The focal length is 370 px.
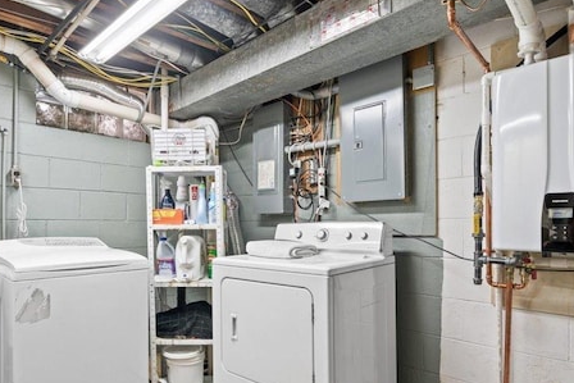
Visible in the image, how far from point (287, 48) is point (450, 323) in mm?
1775

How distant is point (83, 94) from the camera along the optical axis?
2.58 metres

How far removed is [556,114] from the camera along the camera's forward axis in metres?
1.56

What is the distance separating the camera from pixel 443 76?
226 centimetres

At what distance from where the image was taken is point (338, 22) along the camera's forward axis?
1.94m

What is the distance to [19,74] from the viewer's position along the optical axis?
247 centimetres

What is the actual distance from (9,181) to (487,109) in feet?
9.22

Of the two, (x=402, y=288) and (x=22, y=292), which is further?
(x=402, y=288)

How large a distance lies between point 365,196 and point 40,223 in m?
2.22

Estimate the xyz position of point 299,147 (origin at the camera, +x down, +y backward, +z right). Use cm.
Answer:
(-31, -280, 7)

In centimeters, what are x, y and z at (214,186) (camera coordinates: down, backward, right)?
(-3, -264, -53)

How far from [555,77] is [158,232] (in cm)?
239

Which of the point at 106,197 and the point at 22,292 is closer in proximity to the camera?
the point at 22,292

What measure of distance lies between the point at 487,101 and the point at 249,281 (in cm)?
142

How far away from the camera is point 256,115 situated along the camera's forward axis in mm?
3052

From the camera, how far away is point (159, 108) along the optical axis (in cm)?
311

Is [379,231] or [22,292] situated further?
[379,231]

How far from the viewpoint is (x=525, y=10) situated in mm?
1572

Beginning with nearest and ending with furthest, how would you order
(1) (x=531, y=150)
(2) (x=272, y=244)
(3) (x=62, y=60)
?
(1) (x=531, y=150) < (2) (x=272, y=244) < (3) (x=62, y=60)

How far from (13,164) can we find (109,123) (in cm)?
77

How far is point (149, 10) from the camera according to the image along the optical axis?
1869 millimetres

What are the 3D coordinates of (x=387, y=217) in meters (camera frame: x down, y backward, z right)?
(0.17, -2.40, 0.61)

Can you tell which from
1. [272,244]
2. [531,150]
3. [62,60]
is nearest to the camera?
[531,150]
